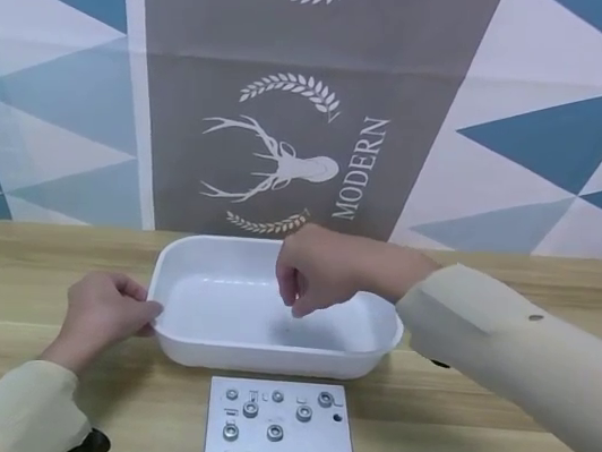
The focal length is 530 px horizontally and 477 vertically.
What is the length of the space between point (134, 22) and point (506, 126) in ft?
1.251

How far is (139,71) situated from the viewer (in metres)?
0.510

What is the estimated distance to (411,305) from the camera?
0.362 metres

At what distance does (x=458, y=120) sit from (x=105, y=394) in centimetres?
45.8

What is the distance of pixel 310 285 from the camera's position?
1.406 ft

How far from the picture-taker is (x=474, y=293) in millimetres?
353

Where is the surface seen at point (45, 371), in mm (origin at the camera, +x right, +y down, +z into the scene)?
(-175, 110, 332)

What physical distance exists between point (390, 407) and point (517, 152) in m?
0.323

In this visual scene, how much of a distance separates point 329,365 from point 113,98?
368 millimetres

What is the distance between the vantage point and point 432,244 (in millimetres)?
695

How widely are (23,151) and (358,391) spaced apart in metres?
0.462

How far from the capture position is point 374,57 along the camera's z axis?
51.8 cm

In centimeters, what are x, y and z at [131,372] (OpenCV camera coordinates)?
(-16.3, 15.8, 48.0)

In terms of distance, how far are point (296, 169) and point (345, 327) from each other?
0.201 metres

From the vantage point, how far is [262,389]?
0.450 metres

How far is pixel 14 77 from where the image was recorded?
0.512 m

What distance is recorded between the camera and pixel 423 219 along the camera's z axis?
0.668m

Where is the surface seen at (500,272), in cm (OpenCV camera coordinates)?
(24.0, 6.6, 68.7)
